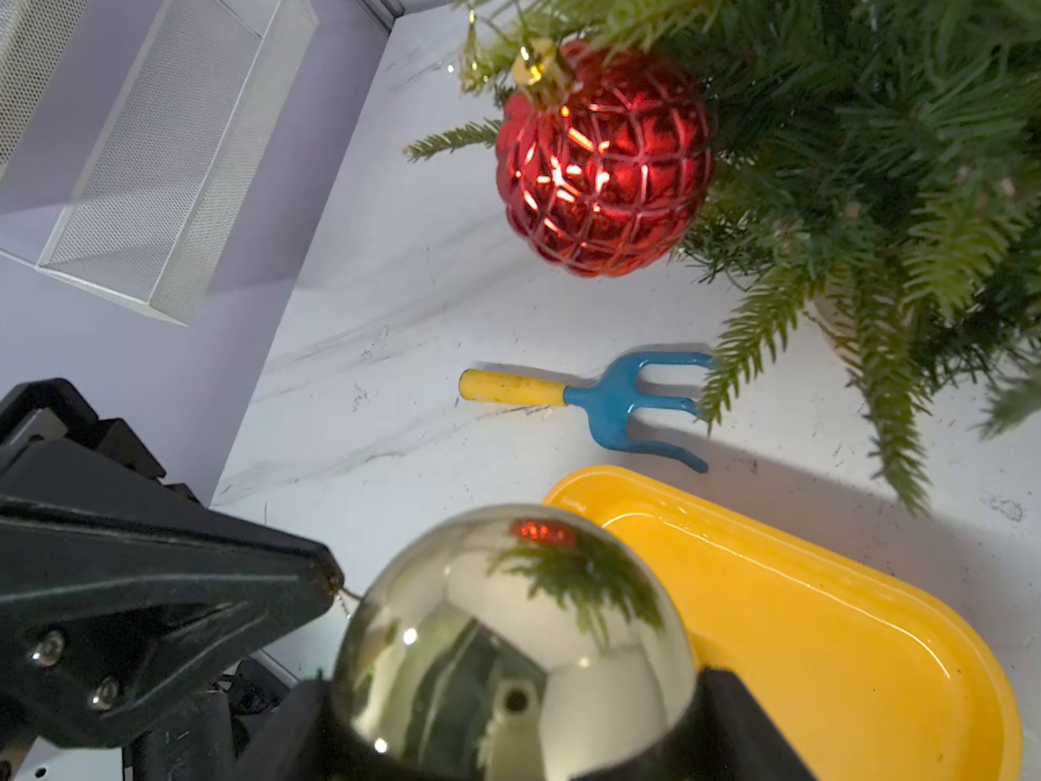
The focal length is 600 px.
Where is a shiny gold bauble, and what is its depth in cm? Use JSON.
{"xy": [512, 688], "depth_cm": 7.6}
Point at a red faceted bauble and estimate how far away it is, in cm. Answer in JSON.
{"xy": [601, 160], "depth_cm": 14.2}
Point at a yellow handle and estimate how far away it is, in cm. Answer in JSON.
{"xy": [488, 387], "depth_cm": 50.8}
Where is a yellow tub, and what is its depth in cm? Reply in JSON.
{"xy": [875, 677], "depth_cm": 32.4}
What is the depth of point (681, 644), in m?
0.087
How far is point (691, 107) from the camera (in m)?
0.144
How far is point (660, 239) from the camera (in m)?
0.153
